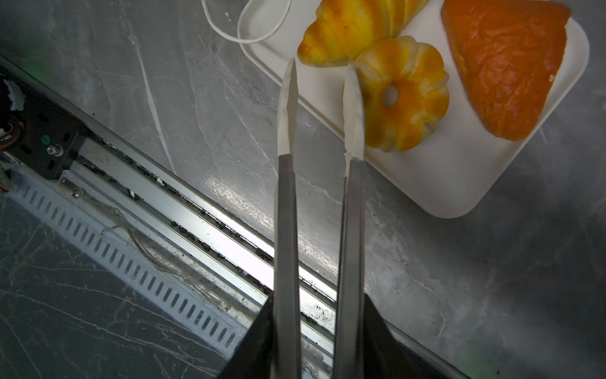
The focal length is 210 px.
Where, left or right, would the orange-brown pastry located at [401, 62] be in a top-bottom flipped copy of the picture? right
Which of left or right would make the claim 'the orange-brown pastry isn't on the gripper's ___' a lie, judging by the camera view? right
